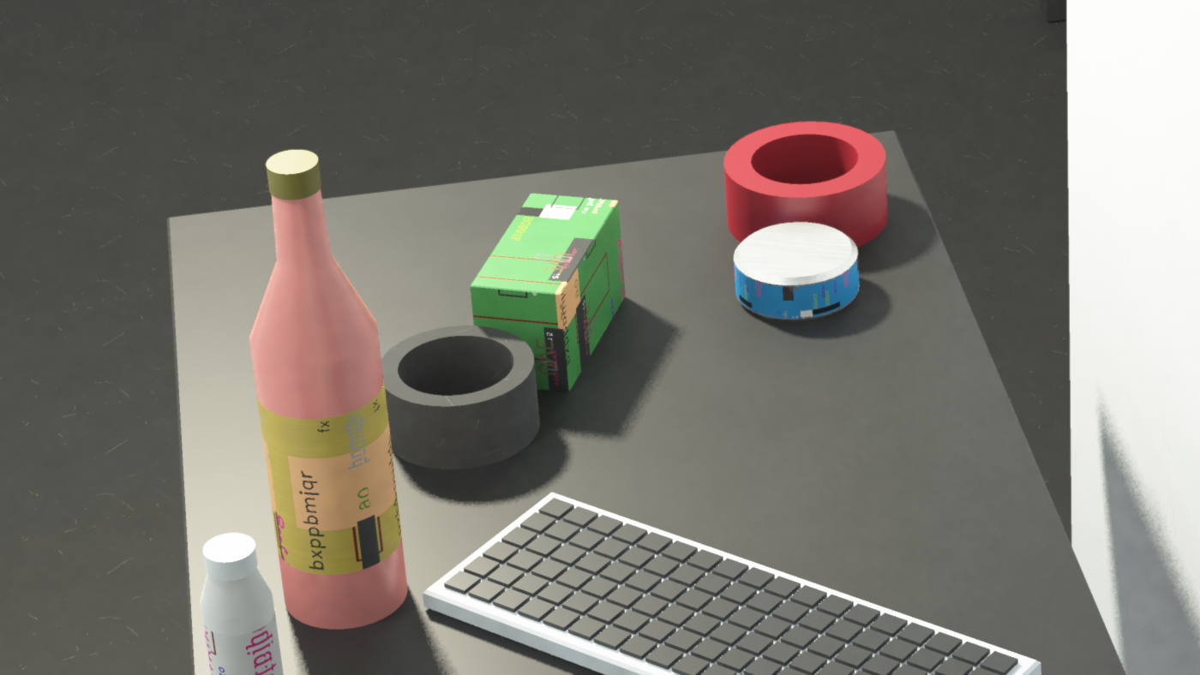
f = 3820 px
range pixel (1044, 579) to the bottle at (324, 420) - 0.45m
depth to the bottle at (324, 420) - 2.24m
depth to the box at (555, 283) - 2.51m
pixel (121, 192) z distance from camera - 4.16m
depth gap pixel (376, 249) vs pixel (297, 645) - 0.42m
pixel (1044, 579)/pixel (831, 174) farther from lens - Pixel (831, 174)
